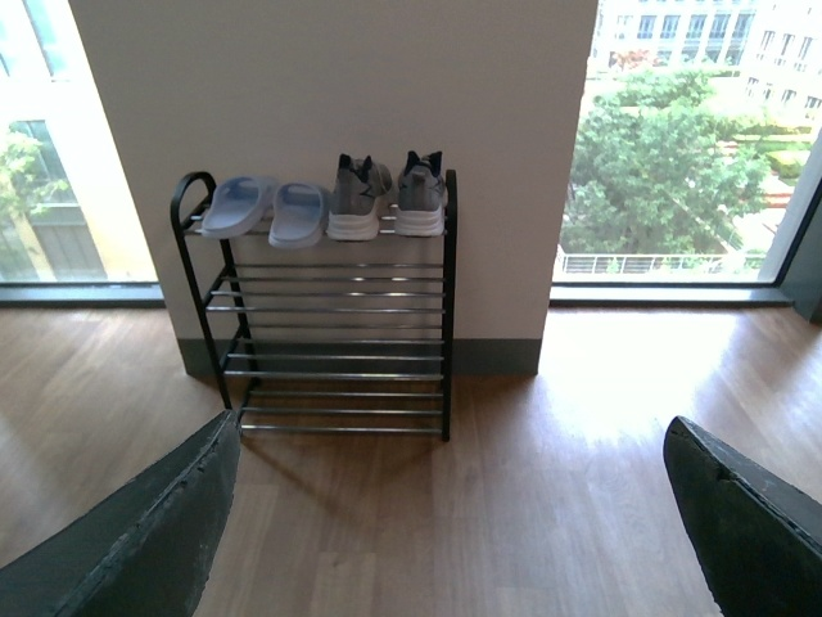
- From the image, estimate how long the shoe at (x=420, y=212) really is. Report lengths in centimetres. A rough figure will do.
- around 13 centimeters
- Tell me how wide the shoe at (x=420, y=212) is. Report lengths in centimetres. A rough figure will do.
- around 8 centimeters
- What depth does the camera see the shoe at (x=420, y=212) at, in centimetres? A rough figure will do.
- around 86 centimeters
